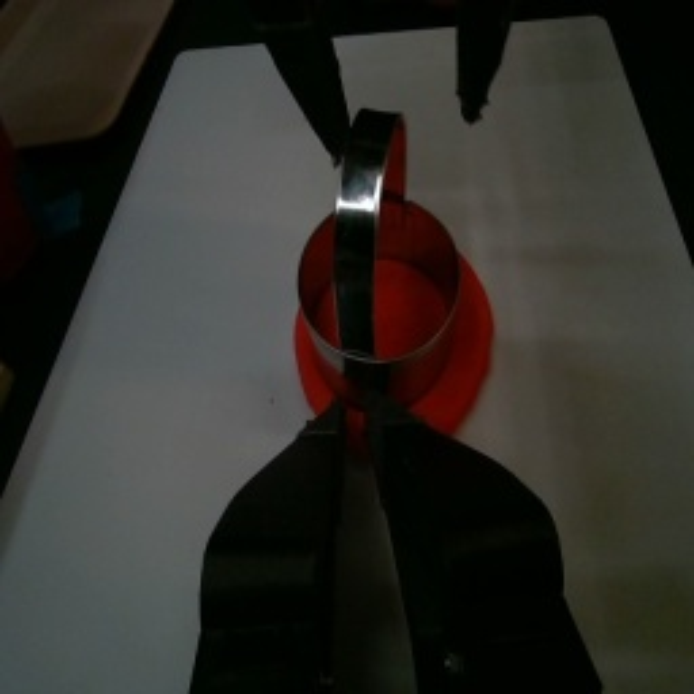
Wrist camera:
Which has the larger depth value, pixel (269, 586) or the red dough located at (475, 383)?
[1] the red dough located at (475, 383)
[2] pixel (269, 586)
[1]
Of pixel (52, 44) and pixel (459, 131), is the latter farther from the camera?
[1] Yes
[2] No
[2]
From the camera's point of view, which is nearer: pixel (71, 538) or pixel (372, 31)?
[1] pixel (372, 31)
[2] pixel (71, 538)
[2]
Determine whether pixel (204, 380) or pixel (660, 548) is closer to the camera.
[1] pixel (660, 548)
[2] pixel (204, 380)
[1]
What is the Euclidean distance between the red dough located at (475, 383) and pixel (660, 548)?
[1] 6 centimeters
[2] 10 centimeters
[3] 21 centimeters
[4] 14 centimeters
[1]
What's the 3D distance pixel (372, 31) to pixel (269, 586)?
[1] 26 centimeters
[2] 4 centimeters
[3] 8 centimeters
[4] 14 centimeters
[1]
Give me the direct distance from pixel (459, 131) to pixel (204, 380).
[1] 49 centimeters
[2] 27 centimeters
[3] 8 centimeters
[4] 15 centimeters
[4]
